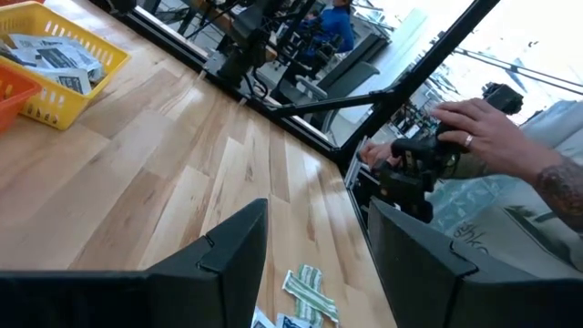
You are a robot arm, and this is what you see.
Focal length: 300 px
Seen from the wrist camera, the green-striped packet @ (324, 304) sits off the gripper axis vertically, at 22.6 centimeters down.
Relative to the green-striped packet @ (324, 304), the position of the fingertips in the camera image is higher.
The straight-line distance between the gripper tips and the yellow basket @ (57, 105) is 31.1 centimeters.
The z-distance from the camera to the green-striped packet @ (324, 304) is 36.0 centimeters.
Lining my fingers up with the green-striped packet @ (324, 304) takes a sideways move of 2.8 centimeters to the right.
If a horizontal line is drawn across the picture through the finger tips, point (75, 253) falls below it.
